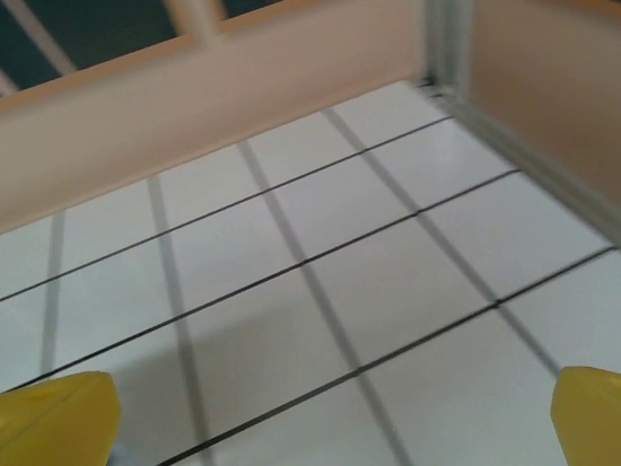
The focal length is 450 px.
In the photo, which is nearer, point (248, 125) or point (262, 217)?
point (262, 217)

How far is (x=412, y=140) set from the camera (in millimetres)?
419

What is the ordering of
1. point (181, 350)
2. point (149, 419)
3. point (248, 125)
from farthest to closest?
point (248, 125) → point (181, 350) → point (149, 419)

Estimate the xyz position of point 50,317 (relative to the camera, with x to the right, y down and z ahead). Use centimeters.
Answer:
(-20.6, 6.7, 35.8)

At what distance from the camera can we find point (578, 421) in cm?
8.2

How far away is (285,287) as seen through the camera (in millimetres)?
329

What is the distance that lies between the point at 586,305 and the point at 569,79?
0.203m

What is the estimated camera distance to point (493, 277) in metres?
0.297

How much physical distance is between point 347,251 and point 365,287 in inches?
1.48

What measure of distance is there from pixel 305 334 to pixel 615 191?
0.872 feet

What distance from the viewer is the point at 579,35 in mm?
341

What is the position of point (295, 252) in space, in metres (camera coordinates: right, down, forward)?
(-0.012, 0.015, 0.352)

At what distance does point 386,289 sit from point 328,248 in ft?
0.201

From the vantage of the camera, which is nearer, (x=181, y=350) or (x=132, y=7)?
(x=181, y=350)

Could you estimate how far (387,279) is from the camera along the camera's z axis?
314 millimetres

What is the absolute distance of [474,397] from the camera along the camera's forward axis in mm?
246

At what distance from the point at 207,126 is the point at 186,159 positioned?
4.2cm

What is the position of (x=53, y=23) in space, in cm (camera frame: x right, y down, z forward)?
(-22.0, -18.0, 38.4)

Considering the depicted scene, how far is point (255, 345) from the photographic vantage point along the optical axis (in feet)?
0.985

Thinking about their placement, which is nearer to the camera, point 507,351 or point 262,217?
point 507,351

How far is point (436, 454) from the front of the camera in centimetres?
23.0

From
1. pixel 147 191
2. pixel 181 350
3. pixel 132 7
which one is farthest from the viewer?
pixel 147 191
